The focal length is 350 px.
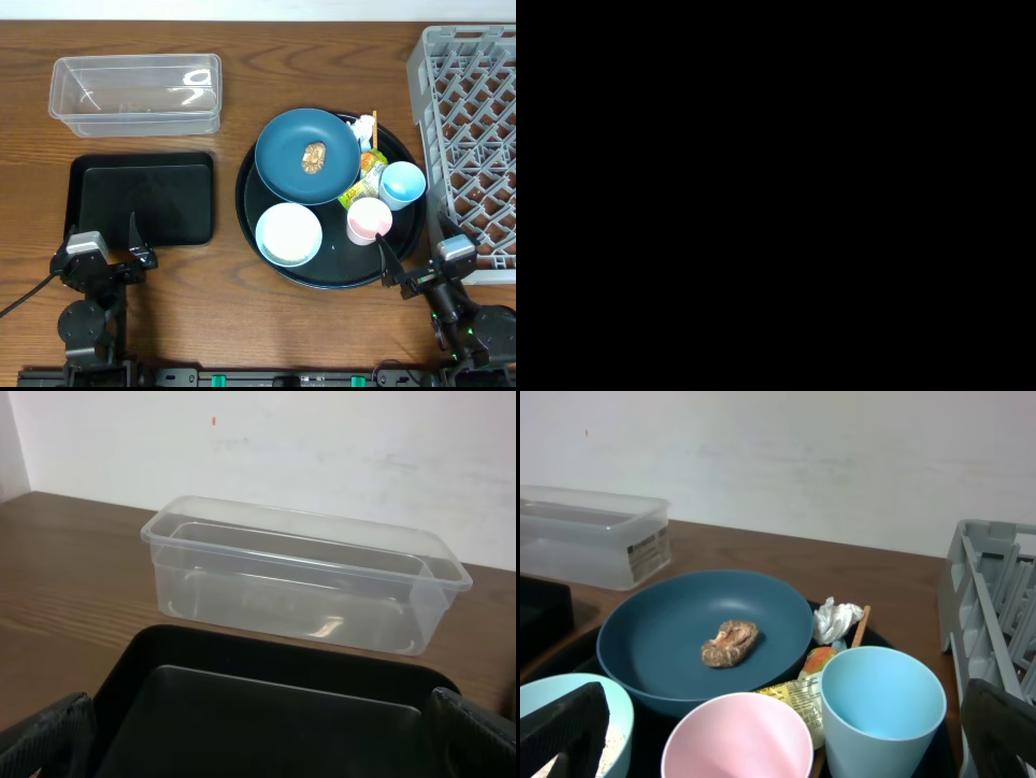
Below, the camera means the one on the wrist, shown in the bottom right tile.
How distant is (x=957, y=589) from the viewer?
1.192ft

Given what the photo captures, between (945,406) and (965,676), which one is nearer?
(965,676)

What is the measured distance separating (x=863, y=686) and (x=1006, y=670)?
0.292 feet

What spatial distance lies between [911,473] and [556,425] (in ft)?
2.407

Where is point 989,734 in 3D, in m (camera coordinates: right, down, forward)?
(0.050, 0.036, 0.082)

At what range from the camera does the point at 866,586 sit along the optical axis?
500mm

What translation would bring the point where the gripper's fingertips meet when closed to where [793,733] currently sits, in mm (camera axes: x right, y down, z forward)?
(7, 51, 104)

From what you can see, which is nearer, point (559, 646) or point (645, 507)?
point (559, 646)

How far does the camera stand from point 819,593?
1.583ft

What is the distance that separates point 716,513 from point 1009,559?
0.506 metres

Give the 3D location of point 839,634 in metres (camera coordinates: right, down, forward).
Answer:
(0.058, 0.047, 0.331)

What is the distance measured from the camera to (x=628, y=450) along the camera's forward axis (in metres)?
0.711

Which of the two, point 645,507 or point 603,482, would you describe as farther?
point 603,482

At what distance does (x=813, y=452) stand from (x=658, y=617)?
1.210 feet

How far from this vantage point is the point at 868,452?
544 mm

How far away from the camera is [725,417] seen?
0.604 m

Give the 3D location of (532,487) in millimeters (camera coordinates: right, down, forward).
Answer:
(-432, -171, 616)

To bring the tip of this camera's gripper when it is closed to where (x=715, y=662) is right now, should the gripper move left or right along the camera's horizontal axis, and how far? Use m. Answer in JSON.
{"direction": "left", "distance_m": 0.060}

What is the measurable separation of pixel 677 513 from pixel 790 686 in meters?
0.566

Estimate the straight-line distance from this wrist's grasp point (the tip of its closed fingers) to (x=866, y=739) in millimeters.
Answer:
111

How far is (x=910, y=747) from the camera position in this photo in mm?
184

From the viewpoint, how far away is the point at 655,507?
49.2 cm

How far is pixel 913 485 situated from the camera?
1.780ft

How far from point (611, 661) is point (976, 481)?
531mm

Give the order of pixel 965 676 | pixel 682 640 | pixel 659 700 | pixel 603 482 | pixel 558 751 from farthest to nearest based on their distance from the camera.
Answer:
pixel 603 482, pixel 682 640, pixel 965 676, pixel 659 700, pixel 558 751

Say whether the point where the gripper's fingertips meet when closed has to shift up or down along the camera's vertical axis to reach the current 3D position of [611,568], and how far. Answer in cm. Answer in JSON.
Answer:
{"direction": "up", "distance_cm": 5.7}

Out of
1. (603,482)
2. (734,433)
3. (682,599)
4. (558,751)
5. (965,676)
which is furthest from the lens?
(603,482)
